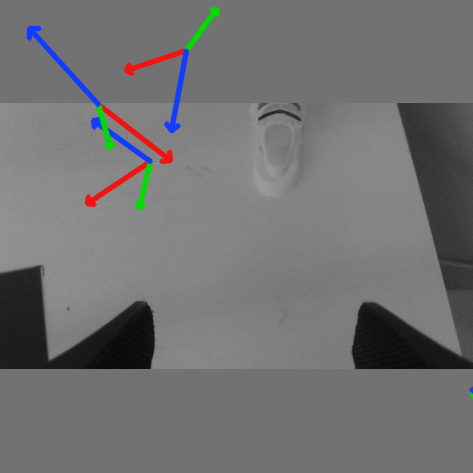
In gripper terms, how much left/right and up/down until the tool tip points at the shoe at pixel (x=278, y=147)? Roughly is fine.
4 cm to the right and 4 cm up
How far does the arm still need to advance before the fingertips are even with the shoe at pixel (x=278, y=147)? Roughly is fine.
About 26 cm
